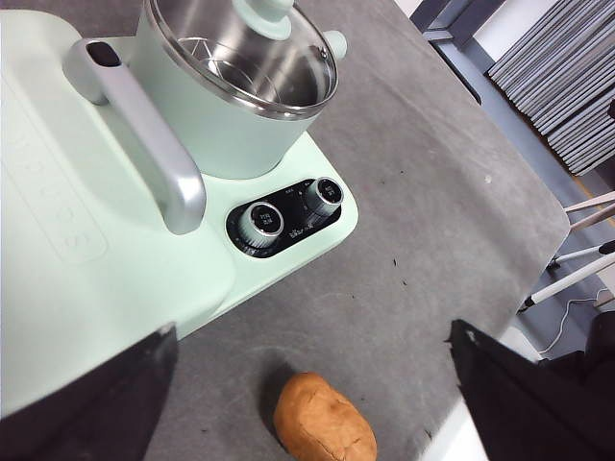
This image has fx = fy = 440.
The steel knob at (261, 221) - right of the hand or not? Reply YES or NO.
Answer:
NO.
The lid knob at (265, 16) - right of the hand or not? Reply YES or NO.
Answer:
NO.
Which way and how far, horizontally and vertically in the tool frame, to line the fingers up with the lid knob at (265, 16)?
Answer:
Left 3.7 centimeters and up 10.6 centimeters.
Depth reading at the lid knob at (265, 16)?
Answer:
Approximately 32.2 centimeters.
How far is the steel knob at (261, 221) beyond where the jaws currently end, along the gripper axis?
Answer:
Approximately 22.9 centimeters.
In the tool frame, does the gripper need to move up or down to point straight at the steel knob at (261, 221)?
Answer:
Down.
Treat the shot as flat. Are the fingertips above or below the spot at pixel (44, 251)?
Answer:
Below.
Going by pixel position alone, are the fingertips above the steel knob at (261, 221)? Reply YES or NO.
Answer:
NO.
